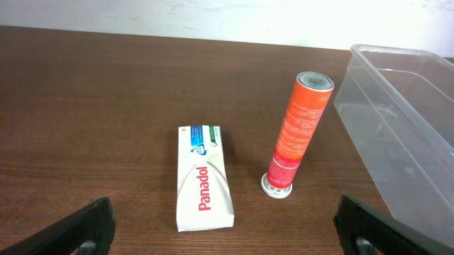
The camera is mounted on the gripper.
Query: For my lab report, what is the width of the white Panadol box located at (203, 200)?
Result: Just about 4.7 cm.
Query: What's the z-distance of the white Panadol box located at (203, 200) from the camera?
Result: I'd estimate 21.0 cm.
